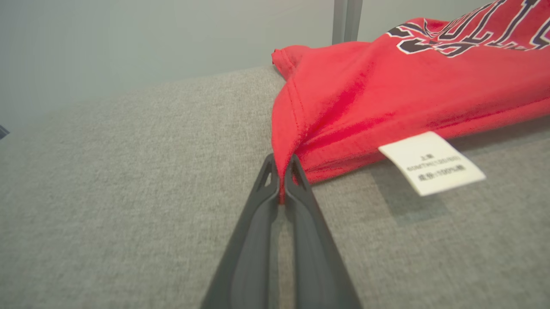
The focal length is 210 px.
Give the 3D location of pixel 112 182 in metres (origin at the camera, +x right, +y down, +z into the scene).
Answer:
(-0.103, 0.021, 0.131)

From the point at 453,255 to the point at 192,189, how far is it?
0.125m

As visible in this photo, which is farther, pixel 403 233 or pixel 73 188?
pixel 73 188

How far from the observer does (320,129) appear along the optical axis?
118 millimetres

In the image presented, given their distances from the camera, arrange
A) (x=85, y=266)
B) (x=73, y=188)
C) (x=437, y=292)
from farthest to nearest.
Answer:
1. (x=73, y=188)
2. (x=85, y=266)
3. (x=437, y=292)

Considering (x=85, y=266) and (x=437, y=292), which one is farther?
(x=85, y=266)

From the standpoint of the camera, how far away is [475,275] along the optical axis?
74 mm

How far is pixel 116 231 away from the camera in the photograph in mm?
106

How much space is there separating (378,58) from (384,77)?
2.2cm

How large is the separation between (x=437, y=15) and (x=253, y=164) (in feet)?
2.194

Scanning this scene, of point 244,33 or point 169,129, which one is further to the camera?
point 244,33

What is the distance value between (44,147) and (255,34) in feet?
1.449

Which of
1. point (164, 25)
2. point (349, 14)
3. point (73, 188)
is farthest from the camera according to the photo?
point (349, 14)

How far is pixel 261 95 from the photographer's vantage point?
0.182m

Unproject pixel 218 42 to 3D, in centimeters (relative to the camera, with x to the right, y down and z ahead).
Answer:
(-13.2, -25.1, 49.0)

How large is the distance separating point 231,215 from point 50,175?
0.150 metres

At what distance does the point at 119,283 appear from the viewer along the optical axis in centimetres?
8.9

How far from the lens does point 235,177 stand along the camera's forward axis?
12.0 centimetres

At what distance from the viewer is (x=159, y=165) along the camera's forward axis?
0.135 metres

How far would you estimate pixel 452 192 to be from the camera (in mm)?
97

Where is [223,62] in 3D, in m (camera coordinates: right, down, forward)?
(-0.127, -0.218, 0.524)

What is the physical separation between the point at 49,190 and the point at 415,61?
0.891ft

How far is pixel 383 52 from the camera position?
157 millimetres
